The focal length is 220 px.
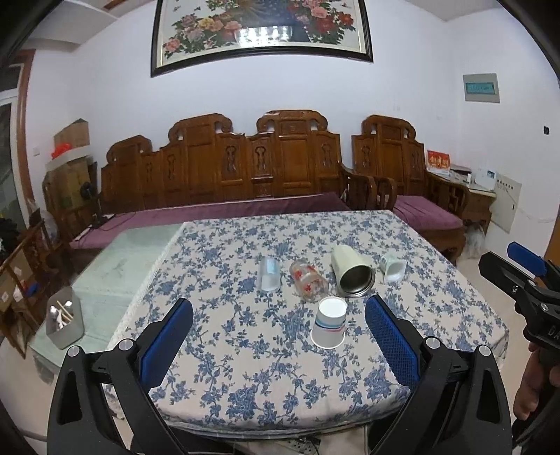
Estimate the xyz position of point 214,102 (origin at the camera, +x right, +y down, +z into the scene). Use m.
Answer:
(-0.498, -1.031, 1.344)

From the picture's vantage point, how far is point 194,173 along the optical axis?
150.0cm

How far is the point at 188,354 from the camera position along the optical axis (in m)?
0.353

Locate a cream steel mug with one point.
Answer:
[352, 271]

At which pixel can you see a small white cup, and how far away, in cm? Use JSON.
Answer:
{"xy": [394, 268], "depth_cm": 51.1}

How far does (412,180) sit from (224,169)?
1.531 metres

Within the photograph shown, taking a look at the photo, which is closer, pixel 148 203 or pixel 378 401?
pixel 378 401

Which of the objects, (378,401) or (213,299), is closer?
(378,401)

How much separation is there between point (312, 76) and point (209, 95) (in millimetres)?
798

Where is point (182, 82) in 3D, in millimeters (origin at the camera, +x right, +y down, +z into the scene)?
(-767, -1223, 1242)

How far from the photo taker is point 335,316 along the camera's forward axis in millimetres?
334

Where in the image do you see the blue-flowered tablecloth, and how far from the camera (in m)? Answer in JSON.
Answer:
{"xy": [245, 368], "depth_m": 0.334}

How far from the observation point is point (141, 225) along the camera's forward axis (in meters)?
1.242

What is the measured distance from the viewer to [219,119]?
4.553ft

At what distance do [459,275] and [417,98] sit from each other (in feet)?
5.591

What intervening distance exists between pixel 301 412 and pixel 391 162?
5.820 feet

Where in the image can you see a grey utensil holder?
(65, 319)

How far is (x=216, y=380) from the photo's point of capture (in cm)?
30.7

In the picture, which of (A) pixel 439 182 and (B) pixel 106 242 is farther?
(A) pixel 439 182

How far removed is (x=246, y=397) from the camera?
0.923 ft

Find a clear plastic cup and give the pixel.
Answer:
(268, 278)

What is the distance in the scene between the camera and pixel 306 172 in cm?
152.7
